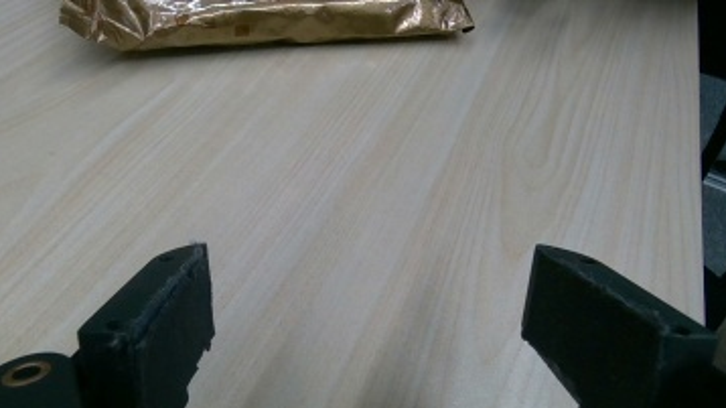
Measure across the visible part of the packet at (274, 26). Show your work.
Real size ≈ 19.2 cm
Opposite edges: (65, 26), (473, 26)
Apparent size = 473 - 65 = 408 px
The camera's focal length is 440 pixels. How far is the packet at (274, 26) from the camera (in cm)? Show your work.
Depth = focal length × real size / apparent size = 440 × 19.2 / 408 = 20.7 cm
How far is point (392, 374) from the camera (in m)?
0.13
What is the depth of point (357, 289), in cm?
14.9
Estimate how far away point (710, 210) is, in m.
1.09
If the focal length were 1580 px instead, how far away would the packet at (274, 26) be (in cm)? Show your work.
Depth = focal length × real size / apparent size = 1580 × 19.2 / 408 = 74.4 cm
